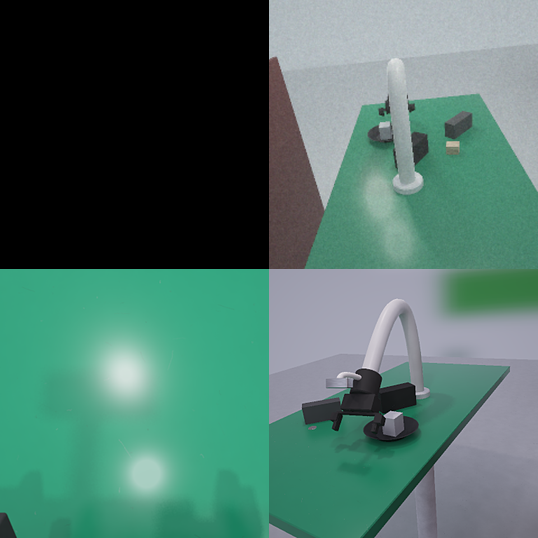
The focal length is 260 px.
In this photo, of the surface at (113, 345) and the surface at (48, 270), the one closer to the camera is the surface at (113, 345).
The scene depth at the surface at (182, 487) is 15.6 cm.
Going straight from the surface at (207, 299) to the surface at (51, 321) covers 12.3 cm.
From the look of it, the surface at (67, 394) is 18.8 cm from the camera.
The surface at (67, 394) and the surface at (22, 382) are 3.6 cm apart.
The camera sees the surface at (22, 382) at a depth of 19.7 cm.
